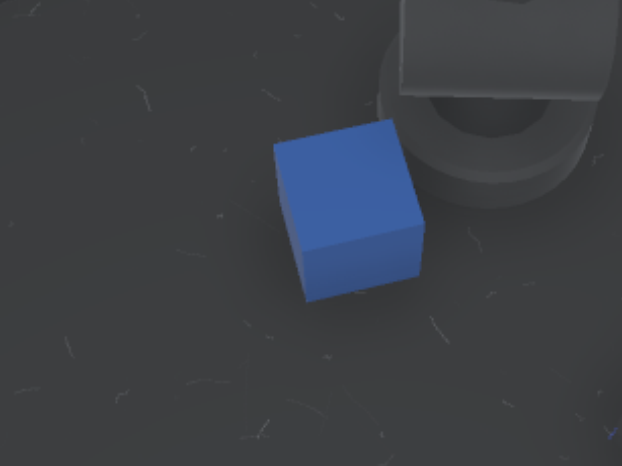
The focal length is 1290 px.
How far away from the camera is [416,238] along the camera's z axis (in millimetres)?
599

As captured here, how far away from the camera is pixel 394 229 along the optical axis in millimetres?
586

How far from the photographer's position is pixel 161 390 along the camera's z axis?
0.62m

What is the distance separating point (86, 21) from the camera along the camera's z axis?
2.337 ft

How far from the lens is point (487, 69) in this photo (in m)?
0.56

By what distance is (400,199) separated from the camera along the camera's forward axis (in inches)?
23.35

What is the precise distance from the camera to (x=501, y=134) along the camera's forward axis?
63.1 centimetres

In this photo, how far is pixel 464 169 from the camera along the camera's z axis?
62.6 centimetres
